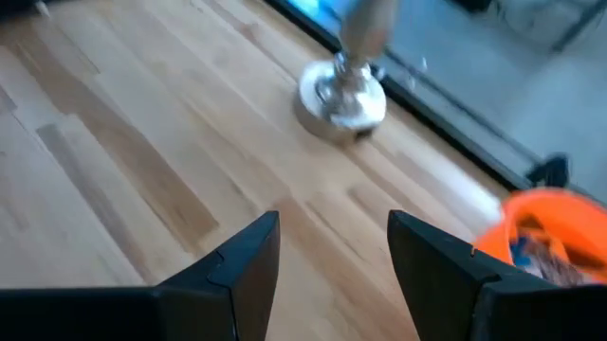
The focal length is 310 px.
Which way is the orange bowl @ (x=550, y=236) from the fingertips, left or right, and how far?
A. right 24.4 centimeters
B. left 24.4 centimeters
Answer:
A
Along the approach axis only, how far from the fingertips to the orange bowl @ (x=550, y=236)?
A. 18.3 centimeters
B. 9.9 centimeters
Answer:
A
